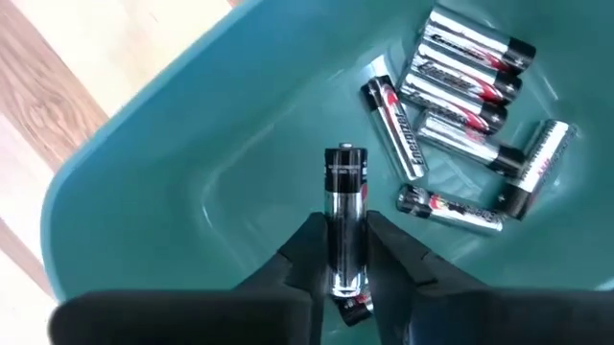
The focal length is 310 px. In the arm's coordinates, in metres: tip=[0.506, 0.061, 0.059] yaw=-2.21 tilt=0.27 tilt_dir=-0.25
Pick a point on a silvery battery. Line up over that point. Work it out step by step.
Silvery battery: at (459, 34)
Where the gripper would land: (339, 227)
Error right in the picture ≈ 0.052 m
Error up in the picture ≈ 0.077 m
Picture right, in the arm's axes = (cos(yaw), sin(yaw)) = (cos(-2.21), sin(-2.21)) = (-0.597, -0.803)
Picture up, in the arm's axes = (-sin(yaw), cos(yaw)) = (0.803, -0.597)
Move = error right × picture right + error up × picture up = 0.052 × (-0.597, -0.803) + 0.077 × (0.803, -0.597) = (0.031, -0.088) m
Goal = tip + move = (0.506, 0.061) + (0.031, -0.088) = (0.537, -0.027) m
Length of the move = √(0.031² + (-0.088)²) = 0.093 m
Already lined up (within 0.02 m)? 0.093 ≥ 0.02, so no
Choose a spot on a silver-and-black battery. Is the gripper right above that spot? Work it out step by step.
Silver-and-black battery: at (343, 157)
Where the gripper would land: (339, 227)
Error right in the picture ≈ 0.002 m
Error up in the picture ≈ 0.025 m
Picture right, in the arm's axes = (cos(yaw), sin(yaw)) = (cos(-2.21), sin(-2.21)) = (-0.597, -0.803)
Picture up, in the arm's axes = (-sin(yaw), cos(yaw)) = (0.803, -0.597)
Move = error right × picture right + error up × picture up = 0.002 × (-0.597, -0.803) + 0.025 × (0.803, -0.597) = (0.019, -0.017) m
Goal = tip + move = (0.506, 0.061) + (0.019, -0.017) = (0.525, 0.044) m
Length of the move = √(0.019² + (-0.017)²) = 0.025 m
Lined up (within 0.02 m)? 0.025 ≥ 0.02, so no
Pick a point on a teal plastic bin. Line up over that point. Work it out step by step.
Teal plastic bin: at (188, 190)
Where the gripper would land: (339, 227)
Error right in the picture ≈ -0.075 m
Error up in the picture ≈ 0.005 m
Picture right, in the arm's axes = (cos(yaw), sin(yaw)) = (cos(-2.21), sin(-2.21)) = (-0.597, -0.803)
Picture up, in the arm's axes = (-sin(yaw), cos(yaw)) = (0.803, -0.597)
Move = error right × picture right + error up × picture up = -0.075 × (-0.597, -0.803) + 0.005 × (0.803, -0.597) = (0.049, 0.057) m
Goal = tip + move = (0.506, 0.061) + (0.049, 0.057) = (0.555, 0.118) m
Length of the move = √(0.049² + 0.057²) = 0.075 m
Already lined up (within 0.02 m)? 0.075 ≥ 0.02, so no
